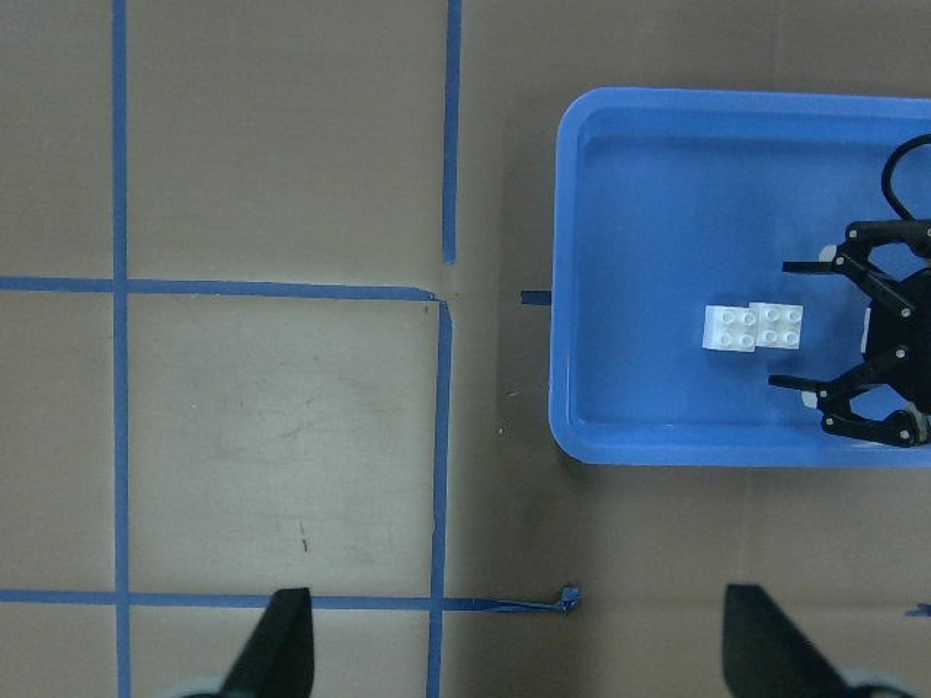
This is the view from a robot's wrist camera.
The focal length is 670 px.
Measure the width of the white block located at 729,326 from the image. (Unit: inches) Answer in a sentence.
Side to side, the width of the white block located at 729,326 is about 1.4 inches.

